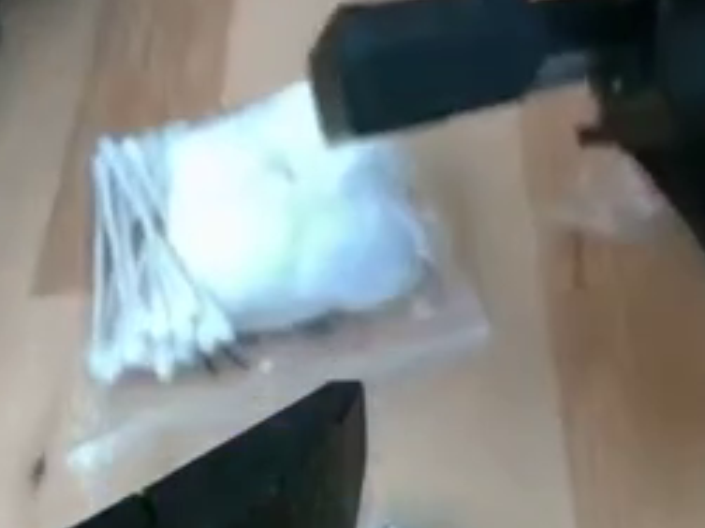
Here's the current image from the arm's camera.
estimated 3D distance, the spot at 80,228 to the spot at 296,183 (centimetres) = 7.1
estimated depth of the spot at 262,141 (centimetres) = 23.8
nearest pick (the spot at 119,68, the spot at 285,310) = spot at 285,310
estimated depth of the spot at 296,183 (centimetres) = 22.8
lens-to-spot at 495,183 distance (centimetres) = 24.1
distance between the spot at 119,68 and the spot at 262,141 (centimetres) = 8.6
